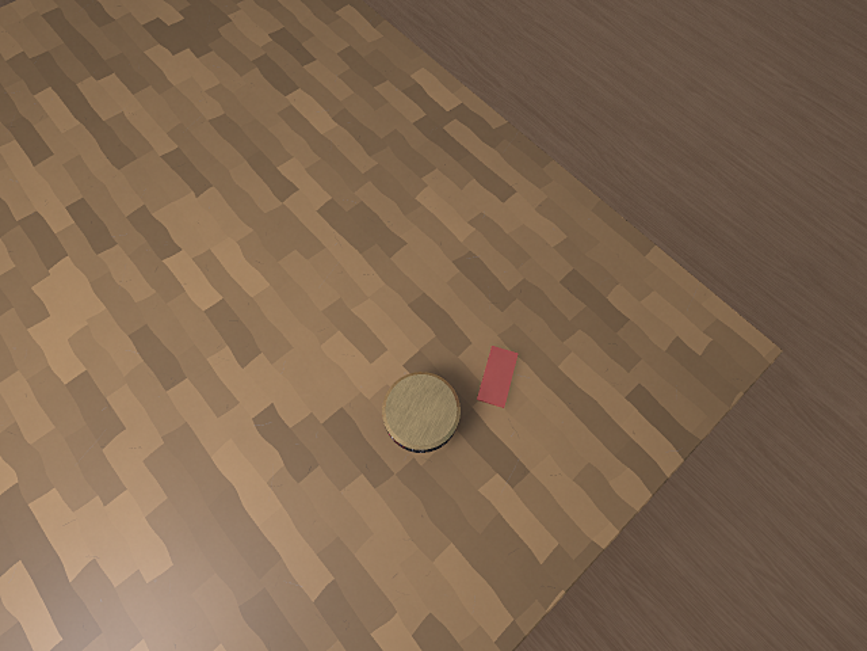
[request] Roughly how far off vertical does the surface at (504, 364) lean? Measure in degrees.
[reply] 90
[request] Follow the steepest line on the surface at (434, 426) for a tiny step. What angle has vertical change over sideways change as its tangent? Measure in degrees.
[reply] 0
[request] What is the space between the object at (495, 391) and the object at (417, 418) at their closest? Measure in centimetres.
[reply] 2.4
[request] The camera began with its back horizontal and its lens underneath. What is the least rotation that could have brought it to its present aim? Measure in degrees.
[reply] 22
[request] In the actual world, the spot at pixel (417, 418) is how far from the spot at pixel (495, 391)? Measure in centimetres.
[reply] 10.1
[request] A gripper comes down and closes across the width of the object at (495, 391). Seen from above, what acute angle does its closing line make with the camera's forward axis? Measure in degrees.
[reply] 73
